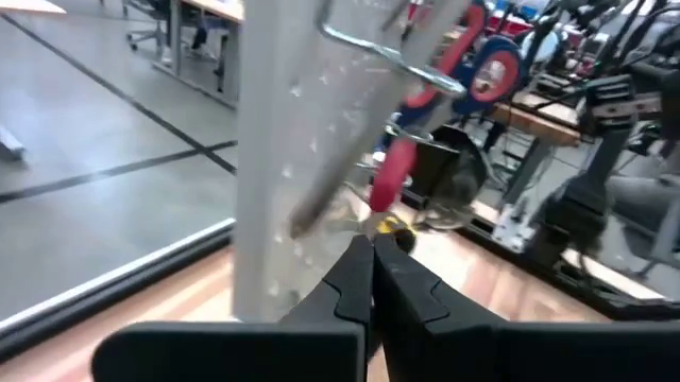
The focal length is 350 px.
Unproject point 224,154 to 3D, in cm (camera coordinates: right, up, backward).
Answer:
(-83.1, 28.2, -243.1)

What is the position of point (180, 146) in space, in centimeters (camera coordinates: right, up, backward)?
(-110.1, 32.1, -232.6)

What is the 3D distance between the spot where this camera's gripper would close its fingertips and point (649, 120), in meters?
0.344

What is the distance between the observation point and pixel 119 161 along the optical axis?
2.005 meters

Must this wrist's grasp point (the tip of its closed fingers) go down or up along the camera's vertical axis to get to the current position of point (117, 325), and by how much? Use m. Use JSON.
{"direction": "down", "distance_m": 0.109}

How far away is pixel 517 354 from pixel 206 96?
3419 mm

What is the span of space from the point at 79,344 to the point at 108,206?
168.6 cm

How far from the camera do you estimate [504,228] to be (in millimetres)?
660

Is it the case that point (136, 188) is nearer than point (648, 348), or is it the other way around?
point (648, 348)

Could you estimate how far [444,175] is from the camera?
12.94 inches

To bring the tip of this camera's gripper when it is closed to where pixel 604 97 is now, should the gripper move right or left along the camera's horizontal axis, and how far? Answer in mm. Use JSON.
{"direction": "right", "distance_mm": 238}

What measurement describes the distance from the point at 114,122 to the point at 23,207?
95.7cm

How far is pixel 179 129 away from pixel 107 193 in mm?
817

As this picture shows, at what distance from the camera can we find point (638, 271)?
1.927 m

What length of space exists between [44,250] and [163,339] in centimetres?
186.2

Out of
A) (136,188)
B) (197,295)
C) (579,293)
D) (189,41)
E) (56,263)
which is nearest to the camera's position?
(197,295)

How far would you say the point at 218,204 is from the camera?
1.929 metres

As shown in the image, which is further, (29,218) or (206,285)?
(29,218)

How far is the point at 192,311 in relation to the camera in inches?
14.45

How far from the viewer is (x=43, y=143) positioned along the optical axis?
1.959 m

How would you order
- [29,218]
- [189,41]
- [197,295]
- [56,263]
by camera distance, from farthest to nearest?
1. [189,41]
2. [29,218]
3. [56,263]
4. [197,295]

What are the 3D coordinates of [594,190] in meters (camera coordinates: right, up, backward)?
(0.383, 0.006, -0.517)

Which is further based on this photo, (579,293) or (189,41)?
(189,41)

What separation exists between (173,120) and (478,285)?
101.95 inches

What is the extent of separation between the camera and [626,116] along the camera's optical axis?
1.045ft

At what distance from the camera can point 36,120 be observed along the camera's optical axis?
7.007 ft

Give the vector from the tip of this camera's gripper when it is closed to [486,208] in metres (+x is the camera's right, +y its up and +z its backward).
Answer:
(0.308, -0.012, -0.649)
